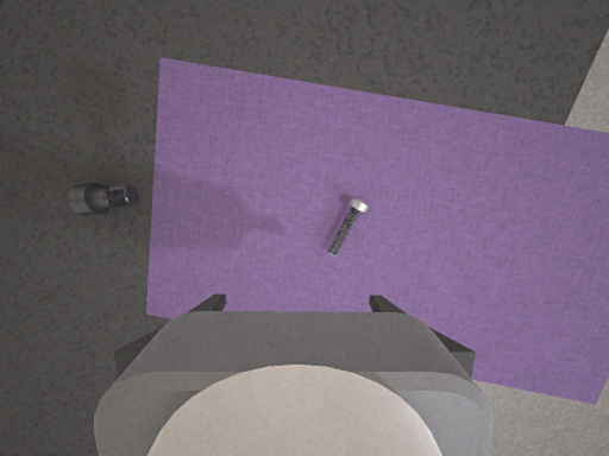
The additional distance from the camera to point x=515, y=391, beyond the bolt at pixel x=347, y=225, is eighty-two centimetres.
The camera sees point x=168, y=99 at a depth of twenty-five centimetres.
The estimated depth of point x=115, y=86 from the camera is twenty-five centimetres.
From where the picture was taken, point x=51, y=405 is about thirty-three centimetres away.
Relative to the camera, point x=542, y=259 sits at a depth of twenty-five centimetres.
